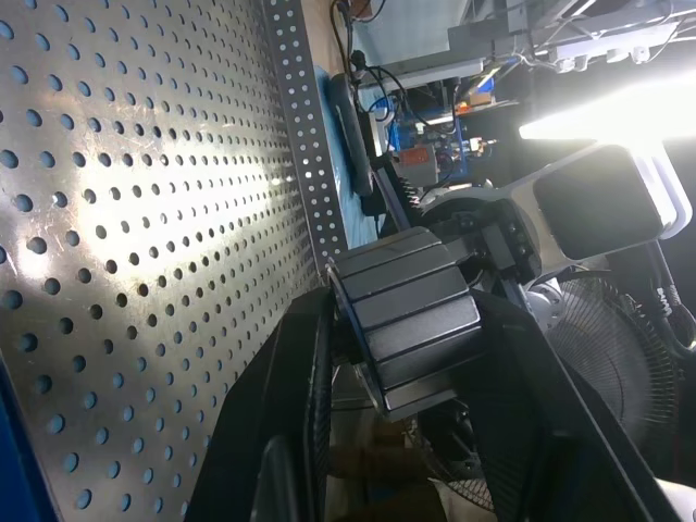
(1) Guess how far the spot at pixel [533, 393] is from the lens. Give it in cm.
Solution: 6.3
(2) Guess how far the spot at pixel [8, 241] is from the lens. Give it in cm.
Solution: 13.4
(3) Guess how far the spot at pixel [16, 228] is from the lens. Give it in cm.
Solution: 13.8
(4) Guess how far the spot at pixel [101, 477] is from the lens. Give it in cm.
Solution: 15.2
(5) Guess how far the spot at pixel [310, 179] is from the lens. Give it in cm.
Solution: 46.8
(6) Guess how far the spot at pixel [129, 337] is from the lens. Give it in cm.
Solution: 18.1
